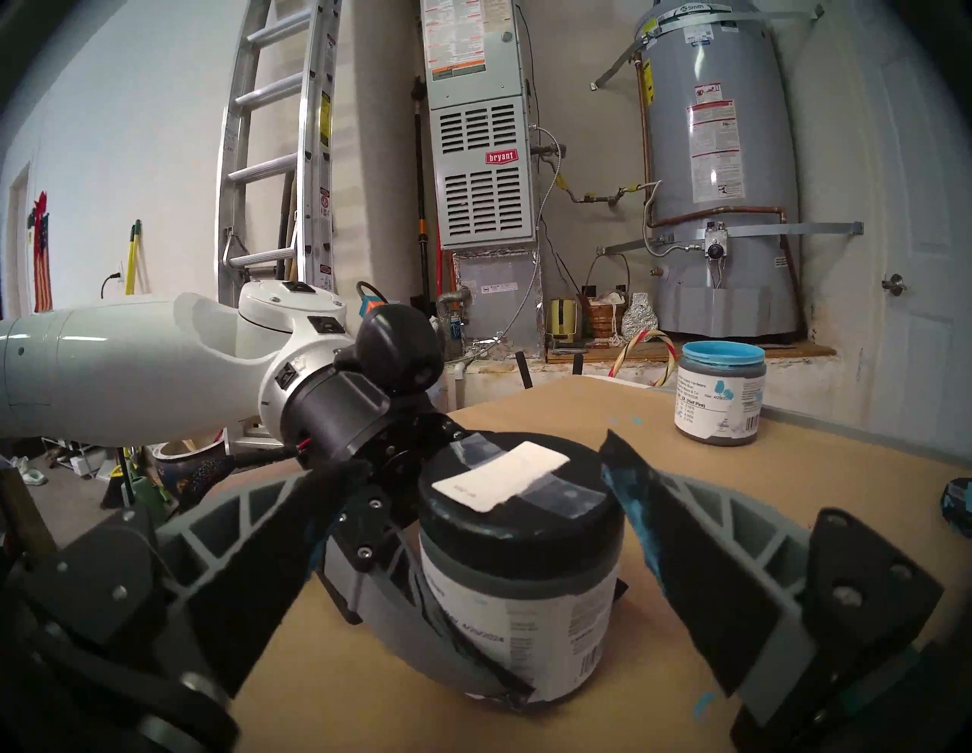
[request] Ranking the objects by how close they appear to the image's bottom edge, closest first, does the black lid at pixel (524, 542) rank above the paint jar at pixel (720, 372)?
[reply] yes
[request] Is it correct to say that the black lid sits farther from the camera than the paint jar?
[reply] no
[request] To line the paint jar up horizontally with the black lid in the image, which way should it slide, right or left?
[reply] left
[request] If the camera were centred on the black lid and should pan to centre the paint jar, which pan direction would be an error, right or left?
[reply] left
[request] To focus on the paint jar instead of the black lid, should a photographer set the lens nearer or farther?
[reply] farther
